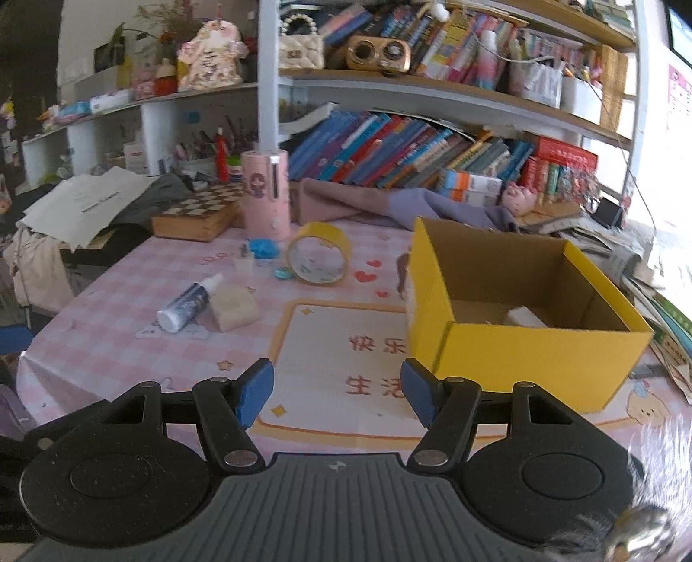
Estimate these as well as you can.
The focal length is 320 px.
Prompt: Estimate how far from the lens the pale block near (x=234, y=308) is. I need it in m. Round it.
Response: 0.37 m

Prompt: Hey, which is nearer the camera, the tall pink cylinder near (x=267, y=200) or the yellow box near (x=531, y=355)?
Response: the yellow box

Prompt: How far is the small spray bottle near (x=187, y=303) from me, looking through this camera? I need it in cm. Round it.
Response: 37 cm

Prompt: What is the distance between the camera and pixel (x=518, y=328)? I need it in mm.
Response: 209 mm

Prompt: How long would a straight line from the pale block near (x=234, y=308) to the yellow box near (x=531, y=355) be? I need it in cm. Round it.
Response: 32 cm

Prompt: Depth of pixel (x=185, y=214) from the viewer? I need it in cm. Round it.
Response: 58 cm

